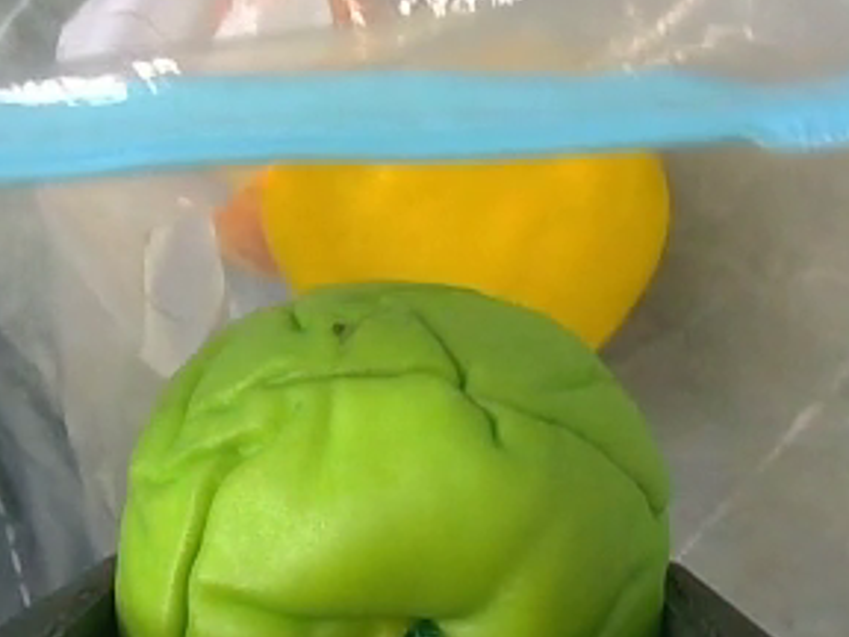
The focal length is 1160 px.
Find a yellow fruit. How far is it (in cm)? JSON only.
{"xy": [543, 234], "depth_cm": 20.9}
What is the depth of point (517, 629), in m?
0.12
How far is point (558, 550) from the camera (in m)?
0.12
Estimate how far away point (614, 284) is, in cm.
22.1
